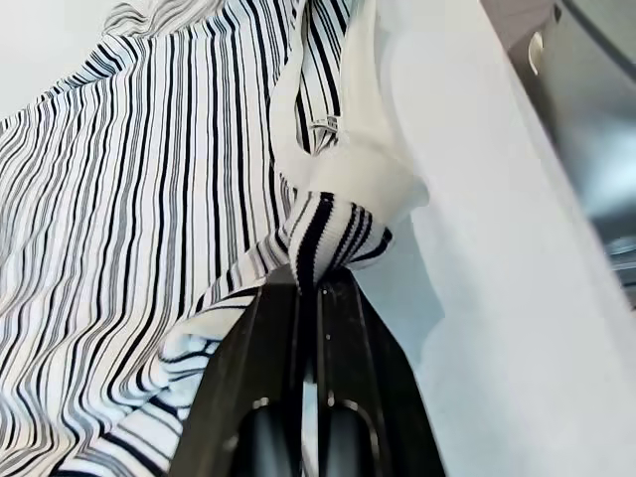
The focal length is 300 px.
(1) How much deeper does the point at x=170, y=228 sit in the image than the point at x=513, y=289, in m? Digits only.
Solution: 0.08
(2) depth from camera for the point at x=552, y=423
(in m) Digits only.
Solution: 0.11
(3) Check whether the point at x=342, y=216 lies at a greater depth than the point at x=473, y=241. Yes or no?
Solution: No
(4) Estimate the distance from the camera to the point at x=485, y=298. (in m) Digits only.
Solution: 0.13
(5) What's the distance to the point at x=387, y=349 from the camera position, in m? Digits only.
Solution: 0.06
(6) The point at x=513, y=289 is how far from the point at x=342, y=216, in m? Digits only.
Solution: 0.09
